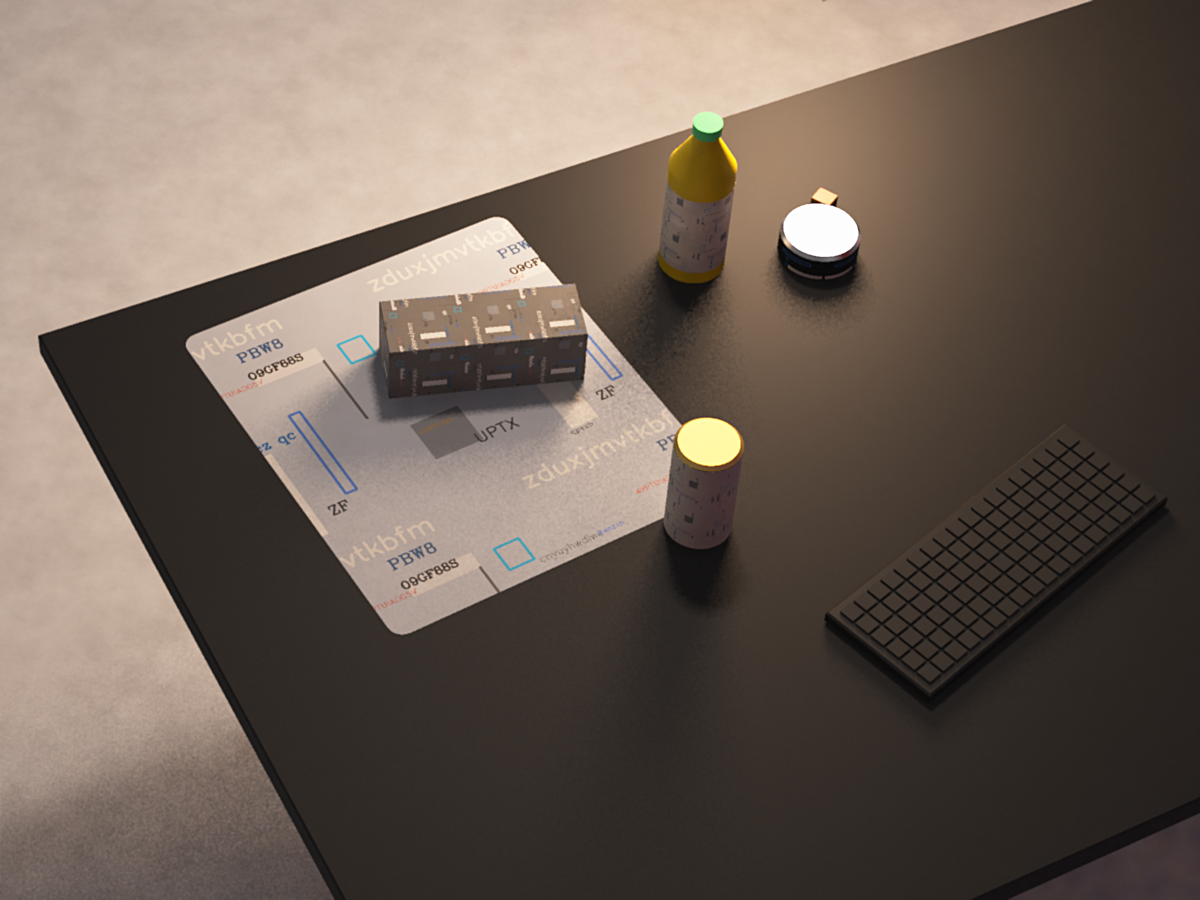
Along the camera's viewing axis, the box near x=482, y=340 is 2.76 metres out.
The bottle near x=698, y=204 is at a depth of 2.84 metres.
The estimated depth of the point at x=122, y=548 from the camera is 3.41 metres.
